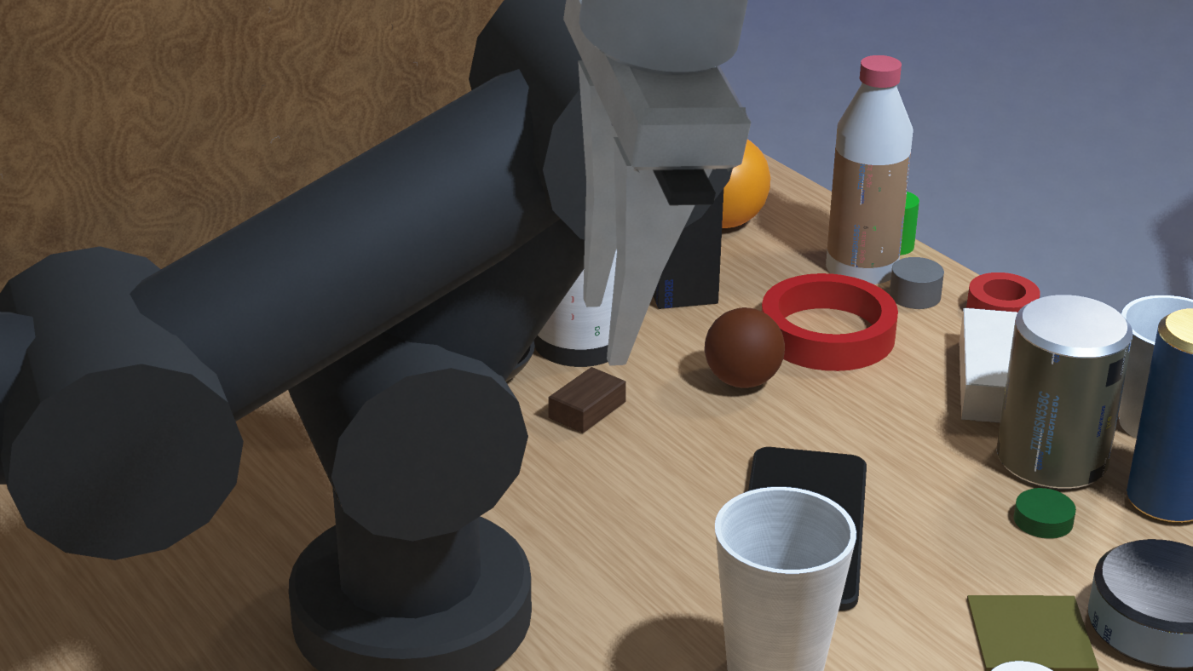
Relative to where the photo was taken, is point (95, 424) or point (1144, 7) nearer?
point (95, 424)

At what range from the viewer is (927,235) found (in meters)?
2.86

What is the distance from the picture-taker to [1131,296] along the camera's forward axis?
2.71 metres

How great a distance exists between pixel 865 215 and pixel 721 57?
0.76 meters

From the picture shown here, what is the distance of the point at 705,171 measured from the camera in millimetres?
704

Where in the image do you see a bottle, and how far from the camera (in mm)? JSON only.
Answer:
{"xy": [870, 176], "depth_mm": 1416}

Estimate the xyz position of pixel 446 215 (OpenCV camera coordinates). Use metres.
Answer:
(-0.074, -0.059, 0.929)

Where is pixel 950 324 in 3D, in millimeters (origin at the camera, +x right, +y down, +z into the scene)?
(266, -8, 1415)

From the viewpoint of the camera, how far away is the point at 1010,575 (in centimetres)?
116.3

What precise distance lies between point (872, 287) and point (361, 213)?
58.9cm

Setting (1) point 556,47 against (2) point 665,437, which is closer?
(1) point 556,47

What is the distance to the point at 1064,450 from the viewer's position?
47.93 inches

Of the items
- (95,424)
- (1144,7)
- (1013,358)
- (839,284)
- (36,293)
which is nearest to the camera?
(95,424)

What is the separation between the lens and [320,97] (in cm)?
156.2

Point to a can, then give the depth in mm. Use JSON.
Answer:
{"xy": [1063, 391], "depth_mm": 1195}

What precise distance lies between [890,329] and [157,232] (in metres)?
0.60

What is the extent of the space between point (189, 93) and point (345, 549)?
0.55 metres

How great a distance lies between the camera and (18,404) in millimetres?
861

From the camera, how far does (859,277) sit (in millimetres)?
1462
